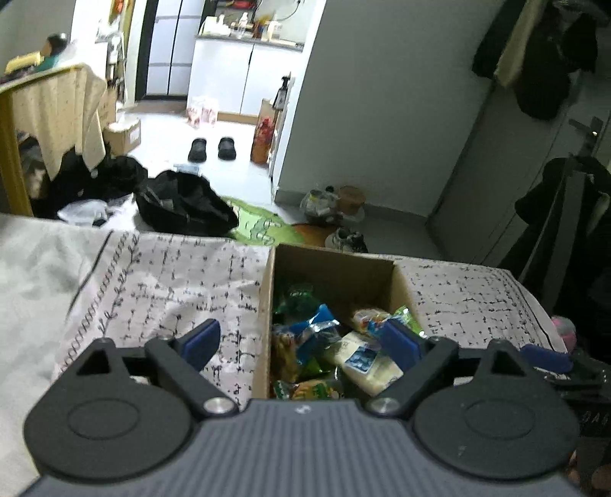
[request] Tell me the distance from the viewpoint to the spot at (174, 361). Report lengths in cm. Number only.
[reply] 7.7
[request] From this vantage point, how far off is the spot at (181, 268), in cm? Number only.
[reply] 37.6
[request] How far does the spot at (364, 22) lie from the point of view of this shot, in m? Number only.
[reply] 0.858
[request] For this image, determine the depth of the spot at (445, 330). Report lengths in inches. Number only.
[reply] 15.4
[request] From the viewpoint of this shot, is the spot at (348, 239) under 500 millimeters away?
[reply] No.
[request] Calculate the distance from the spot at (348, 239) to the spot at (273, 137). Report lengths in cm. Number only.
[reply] 85.4
